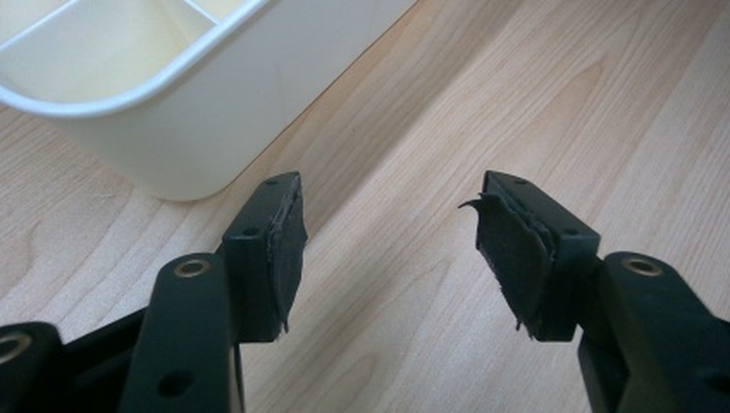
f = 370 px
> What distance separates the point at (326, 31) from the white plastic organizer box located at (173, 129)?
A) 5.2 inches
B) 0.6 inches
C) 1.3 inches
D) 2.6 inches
D
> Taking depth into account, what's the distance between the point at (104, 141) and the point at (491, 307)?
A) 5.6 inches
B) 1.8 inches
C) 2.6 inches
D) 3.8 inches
A
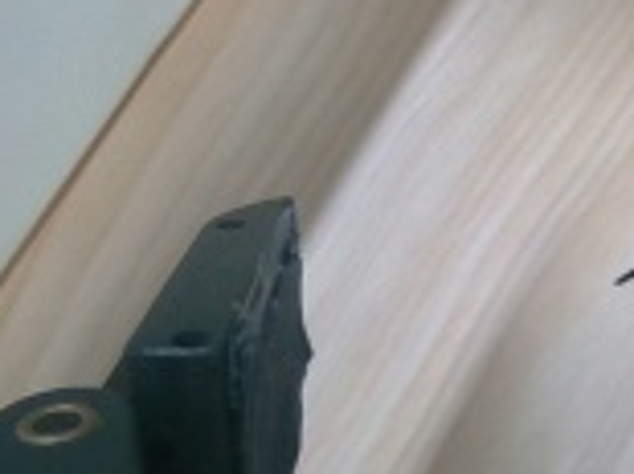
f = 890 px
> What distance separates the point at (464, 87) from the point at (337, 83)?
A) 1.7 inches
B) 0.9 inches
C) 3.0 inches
B
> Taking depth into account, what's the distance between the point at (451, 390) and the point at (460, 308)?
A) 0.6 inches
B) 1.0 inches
A
